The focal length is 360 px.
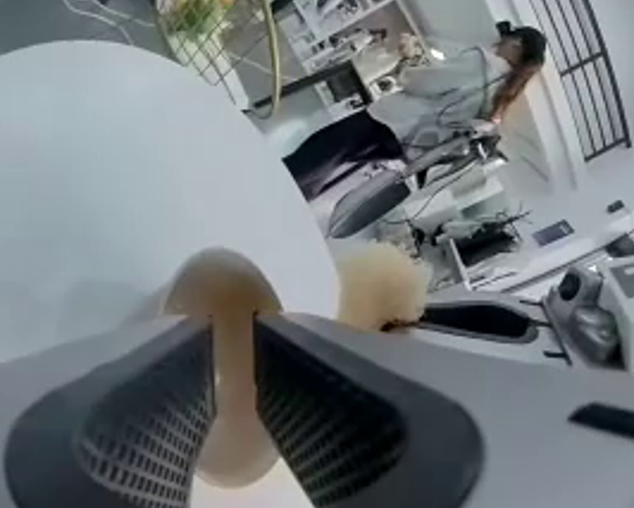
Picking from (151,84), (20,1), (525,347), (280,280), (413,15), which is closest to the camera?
(525,347)

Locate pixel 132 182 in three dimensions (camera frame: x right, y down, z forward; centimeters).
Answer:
(-11.8, -4.1, 21.0)

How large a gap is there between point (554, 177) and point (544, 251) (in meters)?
1.070

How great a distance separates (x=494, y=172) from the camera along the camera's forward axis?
190.70 inches

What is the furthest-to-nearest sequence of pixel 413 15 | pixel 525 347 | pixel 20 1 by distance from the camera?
pixel 413 15, pixel 20 1, pixel 525 347

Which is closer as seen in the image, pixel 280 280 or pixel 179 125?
pixel 179 125

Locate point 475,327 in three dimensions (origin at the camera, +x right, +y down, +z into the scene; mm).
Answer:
(104, 51, 248)

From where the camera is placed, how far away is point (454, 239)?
4079mm

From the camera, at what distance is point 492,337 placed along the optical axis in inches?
8.33

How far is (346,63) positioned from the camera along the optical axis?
172.4cm

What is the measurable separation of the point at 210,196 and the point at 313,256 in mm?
201

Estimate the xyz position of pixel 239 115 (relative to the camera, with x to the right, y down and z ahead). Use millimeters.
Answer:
(-83, -151, 372)

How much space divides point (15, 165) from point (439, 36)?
16.648 ft

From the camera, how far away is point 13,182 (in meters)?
0.132

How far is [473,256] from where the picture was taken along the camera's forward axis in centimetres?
411.2

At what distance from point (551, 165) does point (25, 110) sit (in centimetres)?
538.8

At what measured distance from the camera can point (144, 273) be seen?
21.2 centimetres

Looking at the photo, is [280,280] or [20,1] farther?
[20,1]

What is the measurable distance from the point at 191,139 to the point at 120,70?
0.089 m

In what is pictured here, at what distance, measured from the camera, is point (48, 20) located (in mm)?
799

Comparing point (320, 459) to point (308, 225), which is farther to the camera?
point (308, 225)

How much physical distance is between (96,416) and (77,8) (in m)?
1.508

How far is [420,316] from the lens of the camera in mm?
239
